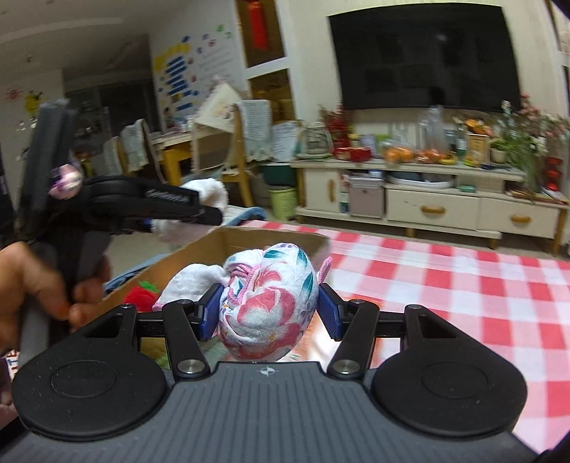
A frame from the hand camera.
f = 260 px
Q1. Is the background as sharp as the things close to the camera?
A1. No, the background looks softer and a little blurry.

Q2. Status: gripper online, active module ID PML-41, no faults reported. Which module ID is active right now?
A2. It's PML-41.

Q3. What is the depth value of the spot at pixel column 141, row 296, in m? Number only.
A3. 0.30

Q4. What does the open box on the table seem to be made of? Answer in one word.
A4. Cardboard

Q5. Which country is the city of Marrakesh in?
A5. Marrakesh is in Morocco.

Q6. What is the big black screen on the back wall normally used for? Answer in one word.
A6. Watching

